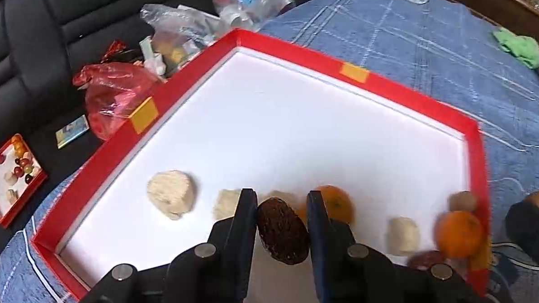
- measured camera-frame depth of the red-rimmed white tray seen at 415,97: 220 mm
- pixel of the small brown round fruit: 462,202
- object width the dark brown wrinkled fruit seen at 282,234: 18 mm
